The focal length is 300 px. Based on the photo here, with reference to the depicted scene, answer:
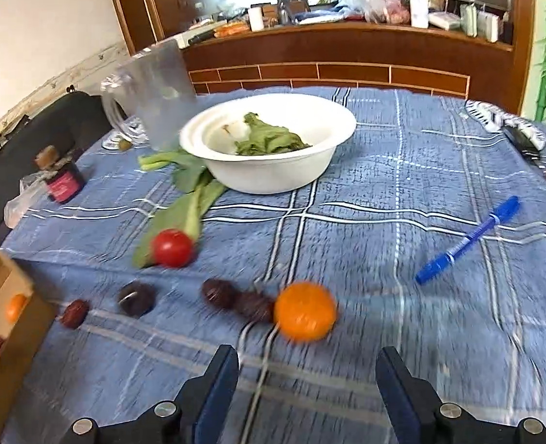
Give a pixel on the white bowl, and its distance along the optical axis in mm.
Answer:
(291,177), 233 mm

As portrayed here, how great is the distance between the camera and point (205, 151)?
0.223m

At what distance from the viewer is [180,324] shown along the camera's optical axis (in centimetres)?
18.2

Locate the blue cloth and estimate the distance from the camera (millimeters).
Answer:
(431, 172), 246 millimeters

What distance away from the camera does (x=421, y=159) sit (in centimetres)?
26.1

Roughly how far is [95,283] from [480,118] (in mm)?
466

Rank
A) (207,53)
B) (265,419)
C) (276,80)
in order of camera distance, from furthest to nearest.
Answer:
(207,53), (276,80), (265,419)

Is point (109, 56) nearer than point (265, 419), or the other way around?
point (265, 419)

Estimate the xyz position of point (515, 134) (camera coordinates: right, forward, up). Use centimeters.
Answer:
(28.5, 26.2, 12.3)

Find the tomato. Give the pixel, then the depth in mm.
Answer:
[172, 248], 208 mm

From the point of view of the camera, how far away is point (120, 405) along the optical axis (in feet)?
0.478

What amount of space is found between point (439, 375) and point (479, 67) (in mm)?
740

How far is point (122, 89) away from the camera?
31.5cm

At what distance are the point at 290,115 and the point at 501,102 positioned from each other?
0.635 meters

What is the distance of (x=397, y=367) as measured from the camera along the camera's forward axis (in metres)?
0.085

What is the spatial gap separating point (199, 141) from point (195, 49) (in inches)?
35.79

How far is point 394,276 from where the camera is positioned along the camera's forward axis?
16.9cm

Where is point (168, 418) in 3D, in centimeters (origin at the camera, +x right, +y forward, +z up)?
(-3.0, 6.4, -5.1)

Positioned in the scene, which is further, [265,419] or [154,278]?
[154,278]

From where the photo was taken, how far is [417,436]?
55 millimetres
